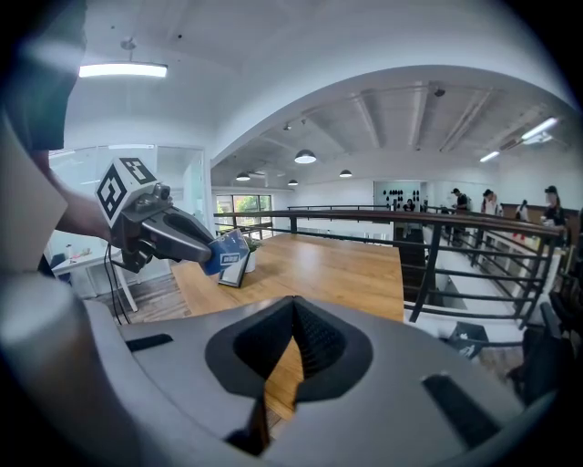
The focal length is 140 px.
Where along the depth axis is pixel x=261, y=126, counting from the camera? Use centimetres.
In camera coordinates, pixel x=261, y=126 has a depth of 151.9 cm.
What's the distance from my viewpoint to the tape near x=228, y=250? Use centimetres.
Measured from the camera, the tape near x=228, y=250 is 19.5 cm away.
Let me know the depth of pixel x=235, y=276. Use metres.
The distance between the lens and pixel x=235, y=276 is 0.497 m.
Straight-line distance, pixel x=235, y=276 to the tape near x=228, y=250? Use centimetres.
The distance of pixel x=235, y=276 from the tape near x=228, y=250 is about 36.0 cm.
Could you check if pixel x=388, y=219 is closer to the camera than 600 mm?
No
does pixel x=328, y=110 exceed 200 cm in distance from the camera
Yes
